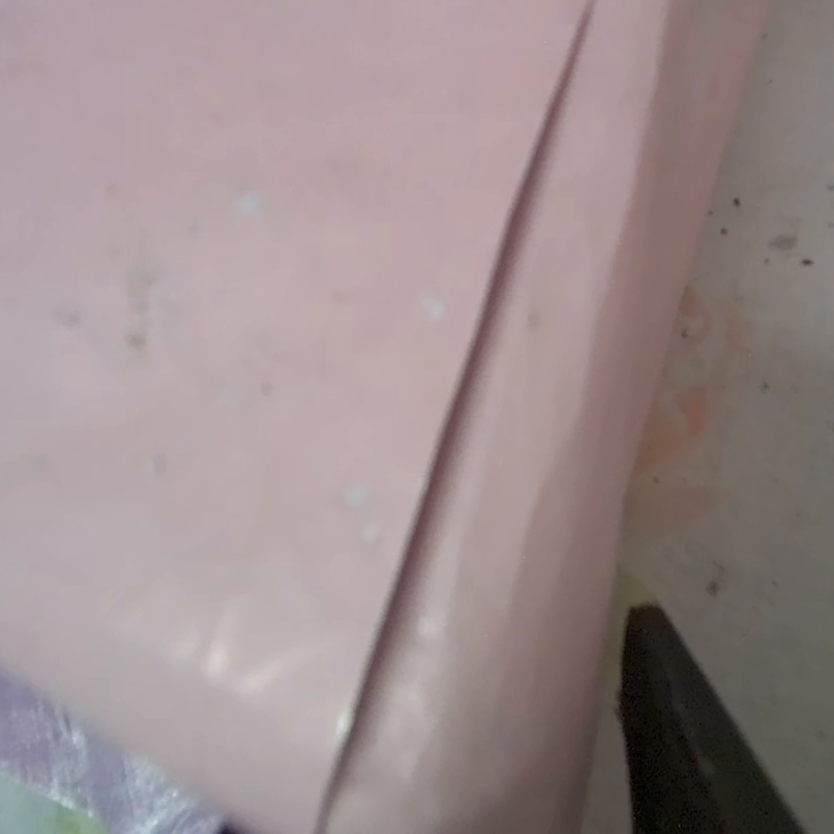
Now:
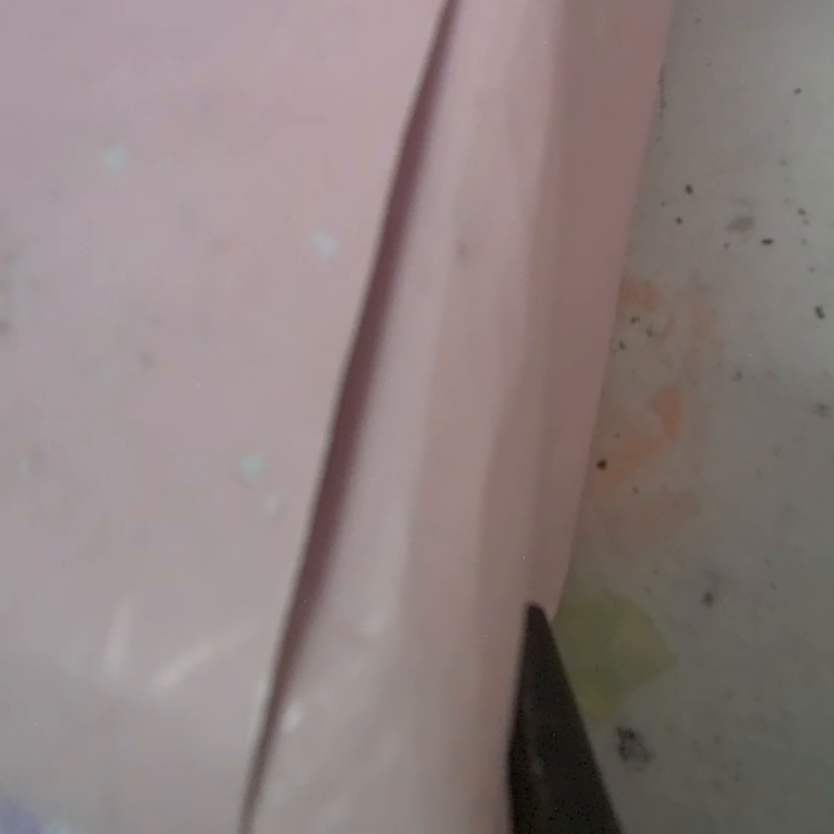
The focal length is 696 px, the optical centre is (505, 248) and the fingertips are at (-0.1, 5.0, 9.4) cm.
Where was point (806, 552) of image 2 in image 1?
[810, 556]
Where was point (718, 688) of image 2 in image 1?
[713, 668]
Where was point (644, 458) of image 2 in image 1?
[666, 452]
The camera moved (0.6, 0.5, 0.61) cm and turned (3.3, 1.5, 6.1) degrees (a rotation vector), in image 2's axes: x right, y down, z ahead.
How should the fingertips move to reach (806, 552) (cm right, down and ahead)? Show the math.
Same point in image 1: (810, 556)
Lens distortion: small, but non-square pixels can throw off triangulation
Depth by eye ≈ 10.7 cm
Right of the camera ≈ 4.6 cm
Down from the camera ≈ 4.3 cm
Offset = (right, down, depth) - fingertips = (4.6, 4.3, 10.7) - (-0.1, 5.0, 9.4) = (4.7, -0.7, 1.3) cm
Between the fingers? maybe
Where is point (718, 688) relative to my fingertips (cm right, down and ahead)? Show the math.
Same point in image 1: (713, 668)
Lens distortion: small, but non-square pixels can throw off triangulation
Depth by eye ≈ 10.5 cm
Right of the camera ≈ 3.2 cm
Down from the camera ≈ 6.2 cm
Offset = (right, down, depth) - fingertips = (3.2, 6.2, 10.5) - (-0.1, 5.0, 9.4) = (3.3, 1.2, 1.1) cm
Between the fingers? maybe
